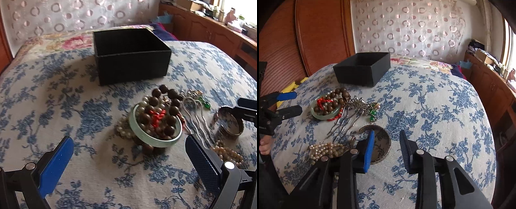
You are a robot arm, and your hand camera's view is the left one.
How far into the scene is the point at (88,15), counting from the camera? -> 167.0 centimetres.
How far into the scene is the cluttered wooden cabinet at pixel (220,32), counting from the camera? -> 105.5 centimetres.
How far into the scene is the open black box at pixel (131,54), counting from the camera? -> 20.2 centimetres.
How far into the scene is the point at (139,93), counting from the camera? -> 22.6 centimetres.
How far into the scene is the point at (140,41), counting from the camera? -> 30.7 centimetres.
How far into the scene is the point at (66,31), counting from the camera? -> 171.9 centimetres.
